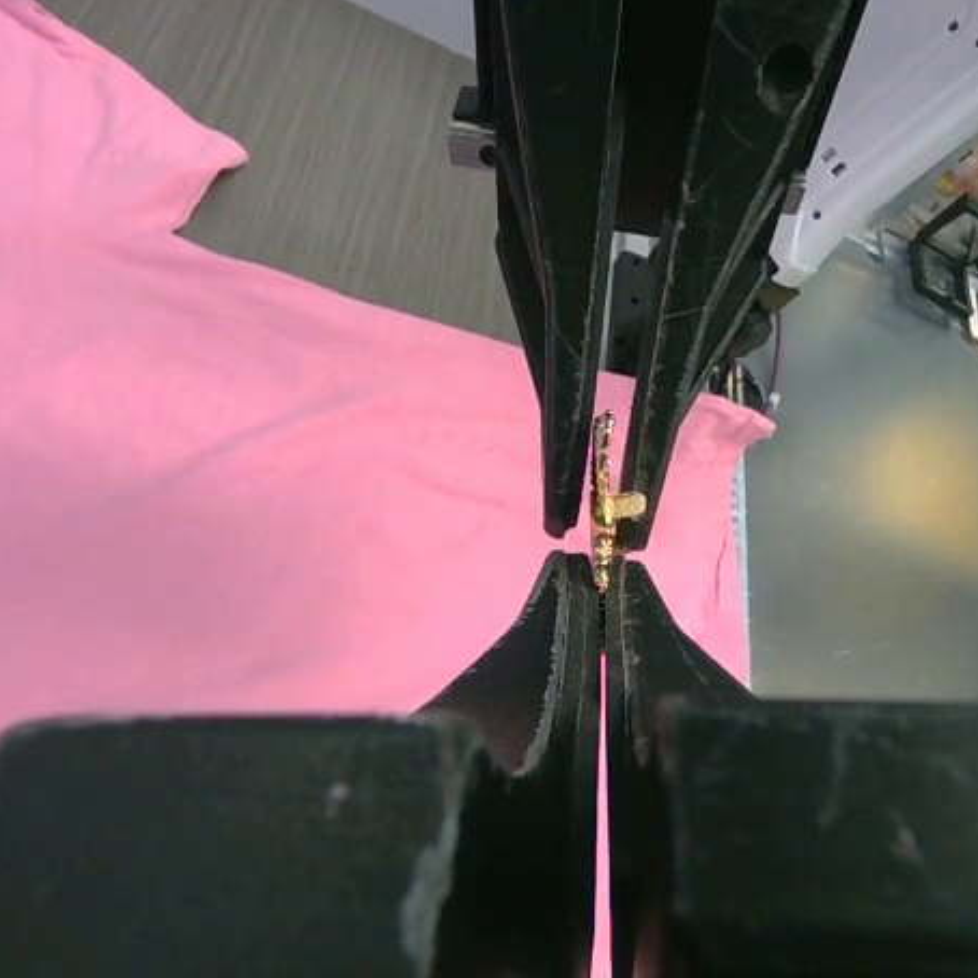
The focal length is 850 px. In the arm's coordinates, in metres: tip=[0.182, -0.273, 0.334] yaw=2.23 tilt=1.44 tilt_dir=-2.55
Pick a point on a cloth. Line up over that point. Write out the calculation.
Cloth: pixel (229, 487)
Spot straight below the gripper: (308, 821)
Error right in the image: about -0.069 m
Error up in the image: about 0.159 m
Image right, in the arm's axes = (cos(yaw), sin(yaw)) = (cos(2.23), sin(2.23)) = (-0.612, 0.790)
Image up, in the arm's axes = (-sin(yaw), cos(yaw)) = (-0.790, -0.612)
Move = error right * image right + error up * image up = -0.069 * (-0.612, 0.790) + 0.159 * (-0.790, -0.612) = (-0.083, -0.152) m
Goal = tip + move = (0.182, -0.273) + (-0.083, -0.152) = (0.099, -0.425) m
Distance to move = sqrt((-0.083)^2 + (-0.152)^2) = 0.173 m
Lined up before the move (within 0.02 m)? 0.173 >= 0.02, so no
